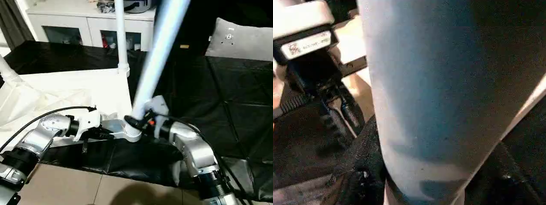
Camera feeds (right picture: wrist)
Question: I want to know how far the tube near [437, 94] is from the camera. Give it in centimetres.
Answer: about 4.1 cm

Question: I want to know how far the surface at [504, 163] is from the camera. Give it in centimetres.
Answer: about 6.8 cm

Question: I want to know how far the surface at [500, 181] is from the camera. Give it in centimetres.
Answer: about 6.4 cm

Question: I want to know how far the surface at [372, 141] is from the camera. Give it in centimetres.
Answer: about 7.5 cm

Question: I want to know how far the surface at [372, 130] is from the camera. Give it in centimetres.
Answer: about 8.1 cm

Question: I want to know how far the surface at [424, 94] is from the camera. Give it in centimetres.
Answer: about 4.2 cm

